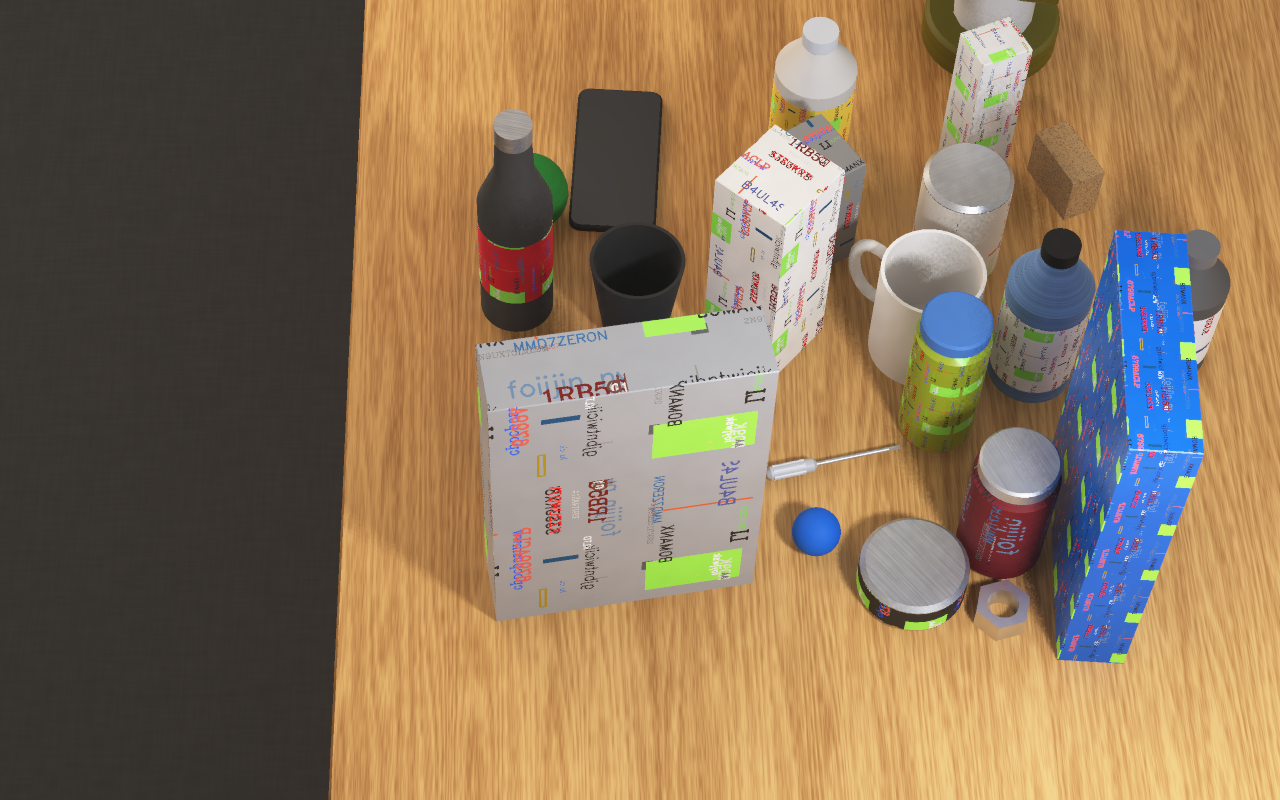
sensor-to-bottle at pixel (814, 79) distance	2.14 m.
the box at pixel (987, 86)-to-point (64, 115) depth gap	1.15 m.
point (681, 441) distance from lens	1.82 m.
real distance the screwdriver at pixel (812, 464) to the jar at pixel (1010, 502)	0.20 m.
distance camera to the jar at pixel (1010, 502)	1.92 m.
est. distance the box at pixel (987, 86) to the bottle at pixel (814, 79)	0.14 m.
